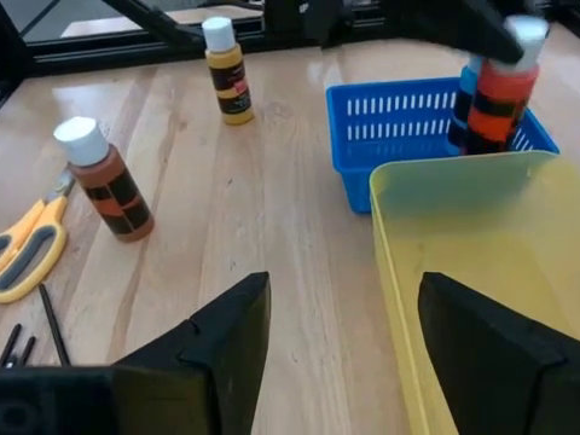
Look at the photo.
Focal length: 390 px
Query: To separate the white cap at (79,137) from the gripper, is it good advice to move the white cap at (79,137) toward the camera image's left?
Result: yes
Query: As a diptych made by cutting this image in two, which panel omits the white cap at (79,137), left or right?
Result: right
Query: Suppose the gripper grabbed at its current spot and missed the bottle at (98,168); from the camera's view, was the miss to the left or right of the bottle at (98,168)?
Result: right
Query: Moving sideways, through which edge could the bottle at (98,168) leave the frame after the shorter trip: right or left?
Result: left
